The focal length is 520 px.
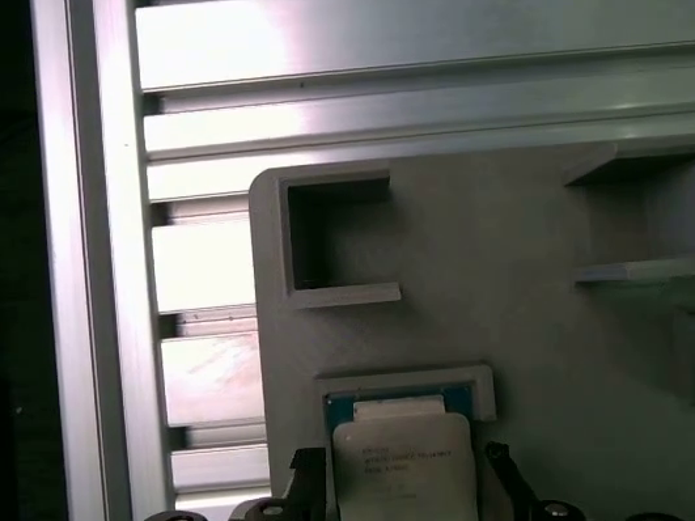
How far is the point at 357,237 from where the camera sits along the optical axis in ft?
0.583

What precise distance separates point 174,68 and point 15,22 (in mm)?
1106

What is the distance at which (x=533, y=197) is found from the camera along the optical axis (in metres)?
0.175

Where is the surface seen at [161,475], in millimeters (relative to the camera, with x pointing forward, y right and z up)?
(185, -65, -76)

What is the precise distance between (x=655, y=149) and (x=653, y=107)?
0.056 m

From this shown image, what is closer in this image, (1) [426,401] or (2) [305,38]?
(1) [426,401]

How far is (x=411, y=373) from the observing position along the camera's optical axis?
165 millimetres

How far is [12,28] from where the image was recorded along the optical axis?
40.93 inches

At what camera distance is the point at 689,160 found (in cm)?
14.3

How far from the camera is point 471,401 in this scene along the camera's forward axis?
0.162 metres

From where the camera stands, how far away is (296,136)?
0.614 feet

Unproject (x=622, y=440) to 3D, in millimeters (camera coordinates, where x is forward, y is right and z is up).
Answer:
(170, 93, -61)

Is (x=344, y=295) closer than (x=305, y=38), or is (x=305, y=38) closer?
(x=344, y=295)

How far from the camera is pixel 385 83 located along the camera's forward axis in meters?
0.187

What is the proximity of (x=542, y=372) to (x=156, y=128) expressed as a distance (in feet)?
0.526

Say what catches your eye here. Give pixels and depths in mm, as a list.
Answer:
- grey fixture plate (532,300): 173 mm
- cpu (402,490): 157 mm

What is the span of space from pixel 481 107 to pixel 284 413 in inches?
4.99
